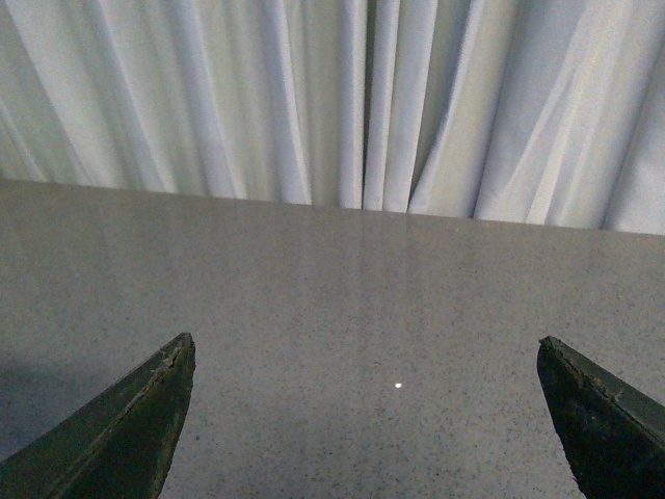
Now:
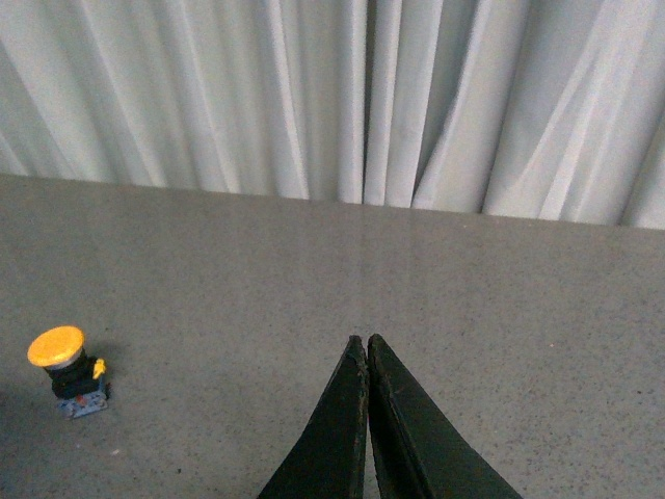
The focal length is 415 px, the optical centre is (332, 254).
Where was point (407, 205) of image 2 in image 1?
[404, 210]
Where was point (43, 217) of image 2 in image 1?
[62, 220]
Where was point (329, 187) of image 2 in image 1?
[331, 193]
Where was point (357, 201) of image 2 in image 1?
[357, 206]
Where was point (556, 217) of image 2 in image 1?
[542, 222]
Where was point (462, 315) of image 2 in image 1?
[453, 307]
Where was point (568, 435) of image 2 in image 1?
[545, 408]
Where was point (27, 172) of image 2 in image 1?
[46, 178]
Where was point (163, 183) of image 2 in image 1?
[175, 190]
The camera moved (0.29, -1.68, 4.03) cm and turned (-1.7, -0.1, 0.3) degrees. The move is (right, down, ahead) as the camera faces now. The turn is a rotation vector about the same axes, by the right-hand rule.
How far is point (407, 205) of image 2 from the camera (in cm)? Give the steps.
Match in image 1: (404, 210)
Lens distortion: small
Corrected for the turn = (404, 210) rotated by (1.7, 0.1, -0.3) degrees = (405, 197)
Disparity in y = 197 − 205 = -8 px, too small to triangulate
Estimated depth ≈ 61.1 cm
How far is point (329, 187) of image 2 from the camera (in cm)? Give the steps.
Match in image 1: (331, 193)
Lens distortion: small
Corrected for the turn = (331, 193) rotated by (1.7, 0.1, -0.3) degrees = (331, 180)
Disparity in y = 180 − 187 = -7 px, too small to triangulate
Estimated depth ≈ 65.6 cm
